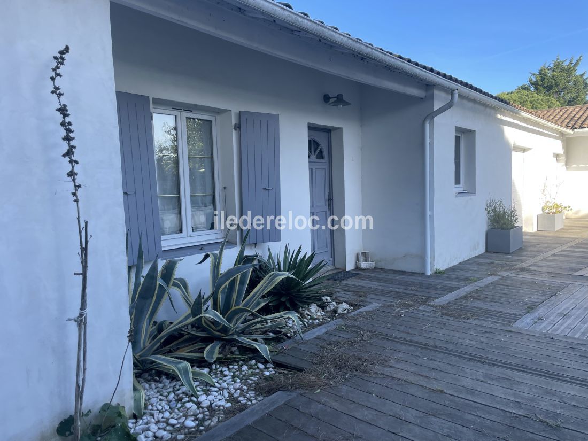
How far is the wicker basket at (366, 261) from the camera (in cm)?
677.9
